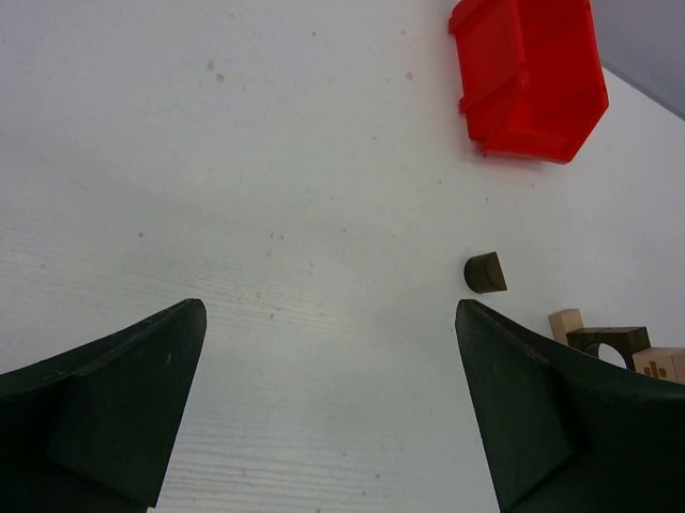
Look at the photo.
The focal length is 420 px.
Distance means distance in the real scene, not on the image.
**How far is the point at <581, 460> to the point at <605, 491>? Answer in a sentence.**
Between the point at <581, 460> and the point at <605, 491>, the distance is 0.005 metres.

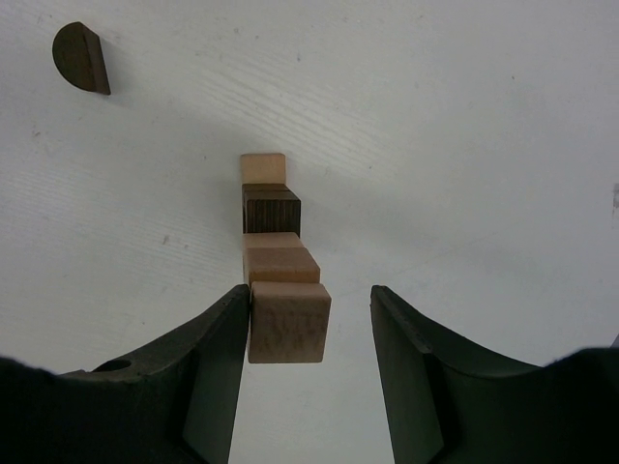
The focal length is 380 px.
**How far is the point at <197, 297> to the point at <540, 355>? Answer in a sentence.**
Between the point at <197, 297> and the point at <540, 355>, the distance is 0.339 metres.

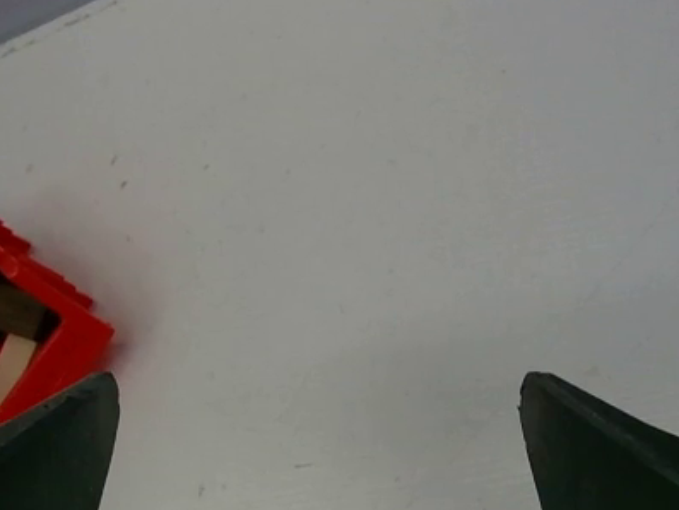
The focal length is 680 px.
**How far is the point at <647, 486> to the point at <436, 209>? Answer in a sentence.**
Between the point at <647, 486> and the point at <436, 209>, the distance is 0.286 metres.

